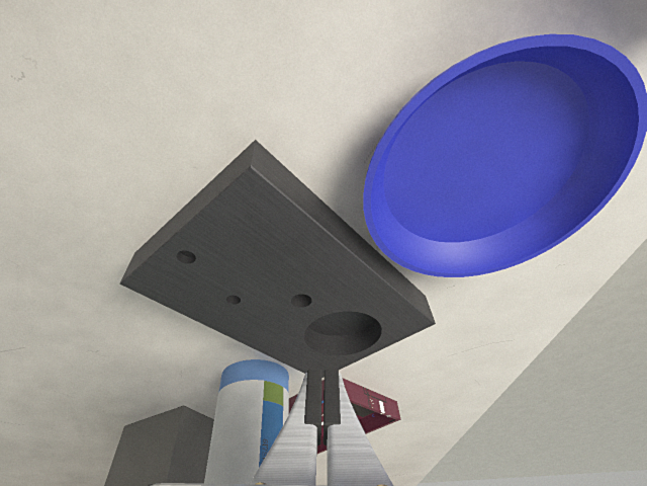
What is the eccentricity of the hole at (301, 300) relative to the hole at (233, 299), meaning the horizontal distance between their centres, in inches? 1.3 in
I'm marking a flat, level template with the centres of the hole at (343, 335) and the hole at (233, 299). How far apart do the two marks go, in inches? 2.6 in
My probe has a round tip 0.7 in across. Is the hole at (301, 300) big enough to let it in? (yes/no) No
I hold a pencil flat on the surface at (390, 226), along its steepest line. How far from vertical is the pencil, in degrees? 36 degrees
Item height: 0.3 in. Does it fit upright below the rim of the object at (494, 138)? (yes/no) Yes
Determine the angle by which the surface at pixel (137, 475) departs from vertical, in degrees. 0 degrees
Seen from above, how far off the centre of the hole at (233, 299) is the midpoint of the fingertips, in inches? 1.7 in
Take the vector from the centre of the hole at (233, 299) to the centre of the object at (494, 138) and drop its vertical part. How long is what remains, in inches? 5.0 in
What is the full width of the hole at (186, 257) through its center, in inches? 0.3 in
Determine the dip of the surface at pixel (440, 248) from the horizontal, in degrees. 52 degrees
